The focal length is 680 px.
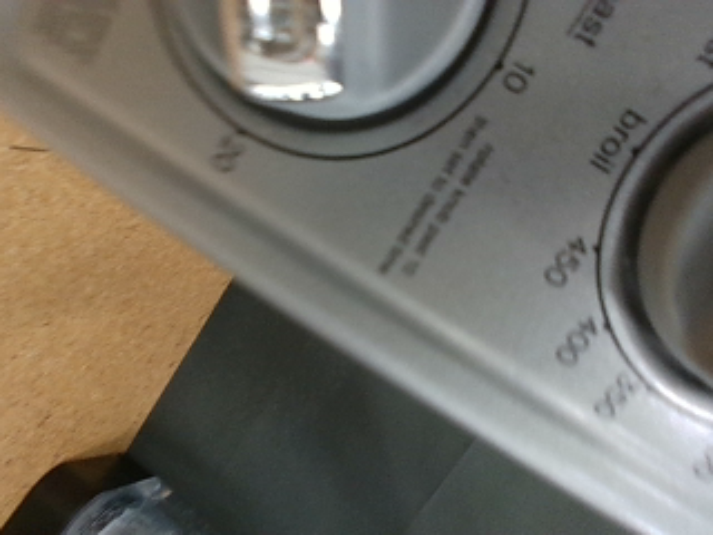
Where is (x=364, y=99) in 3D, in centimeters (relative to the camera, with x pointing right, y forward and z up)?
(0.0, 7.6, 1.9)

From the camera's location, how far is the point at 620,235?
7.7 centimetres

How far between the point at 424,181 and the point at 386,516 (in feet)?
1.379

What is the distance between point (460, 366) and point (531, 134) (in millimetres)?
29

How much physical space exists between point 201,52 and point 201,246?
0.077 ft

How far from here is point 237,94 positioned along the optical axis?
0.081 m

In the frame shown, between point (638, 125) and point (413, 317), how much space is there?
3.3cm

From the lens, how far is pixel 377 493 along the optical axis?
1.507ft

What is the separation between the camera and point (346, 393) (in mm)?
457

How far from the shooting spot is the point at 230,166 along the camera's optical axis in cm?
8.3

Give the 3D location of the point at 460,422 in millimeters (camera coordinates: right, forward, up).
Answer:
(12, 86, -20)

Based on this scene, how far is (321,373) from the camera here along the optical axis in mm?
461

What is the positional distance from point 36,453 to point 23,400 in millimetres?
65

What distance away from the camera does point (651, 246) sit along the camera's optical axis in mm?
75

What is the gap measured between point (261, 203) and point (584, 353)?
0.043 meters

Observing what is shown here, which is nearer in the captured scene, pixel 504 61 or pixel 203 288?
pixel 504 61

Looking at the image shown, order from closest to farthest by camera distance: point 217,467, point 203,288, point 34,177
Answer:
1. point 34,177
2. point 203,288
3. point 217,467

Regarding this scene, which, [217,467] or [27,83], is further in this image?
[217,467]

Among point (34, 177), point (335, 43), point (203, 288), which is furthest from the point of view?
point (203, 288)

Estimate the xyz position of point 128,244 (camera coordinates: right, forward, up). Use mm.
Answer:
(-112, 320, 10)

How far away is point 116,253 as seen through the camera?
31.7 centimetres

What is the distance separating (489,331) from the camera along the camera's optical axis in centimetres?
8.2
